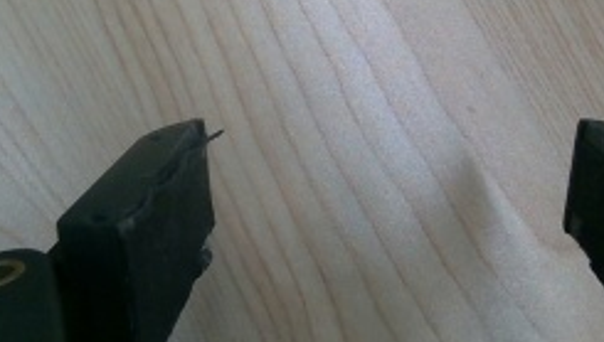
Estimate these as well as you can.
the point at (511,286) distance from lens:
130 mm.
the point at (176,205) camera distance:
84 mm.
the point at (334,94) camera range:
134 mm.
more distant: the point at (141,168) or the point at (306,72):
The point at (306,72).
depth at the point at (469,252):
131 mm.
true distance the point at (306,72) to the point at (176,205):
62 mm.
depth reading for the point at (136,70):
134 mm.
